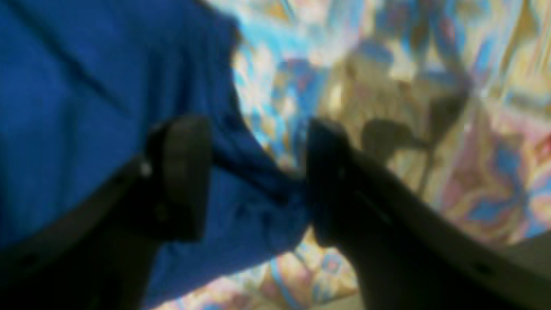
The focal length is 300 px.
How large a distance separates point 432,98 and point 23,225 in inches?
13.15

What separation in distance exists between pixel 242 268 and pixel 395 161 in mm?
133

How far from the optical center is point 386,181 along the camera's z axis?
0.265 feet

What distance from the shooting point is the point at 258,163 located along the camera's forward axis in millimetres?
216

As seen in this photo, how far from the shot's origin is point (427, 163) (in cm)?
20.5

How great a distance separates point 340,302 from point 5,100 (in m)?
0.310

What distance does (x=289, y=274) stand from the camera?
224 mm

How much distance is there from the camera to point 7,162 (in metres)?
0.238

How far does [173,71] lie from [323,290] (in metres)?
0.194

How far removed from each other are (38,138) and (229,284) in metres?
0.195

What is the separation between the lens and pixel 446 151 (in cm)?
20.3

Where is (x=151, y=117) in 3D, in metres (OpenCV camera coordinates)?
(-0.094, -0.028, 0.220)

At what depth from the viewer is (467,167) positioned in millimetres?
202

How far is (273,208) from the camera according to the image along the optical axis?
8.59 inches

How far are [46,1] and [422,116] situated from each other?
287 mm

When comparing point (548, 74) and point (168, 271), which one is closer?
point (548, 74)

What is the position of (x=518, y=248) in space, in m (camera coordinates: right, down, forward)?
(0.157, 0.060, 0.204)

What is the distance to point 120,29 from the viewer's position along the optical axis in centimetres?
21.5

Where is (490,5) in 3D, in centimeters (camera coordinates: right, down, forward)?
(13.1, -9.1, 19.1)
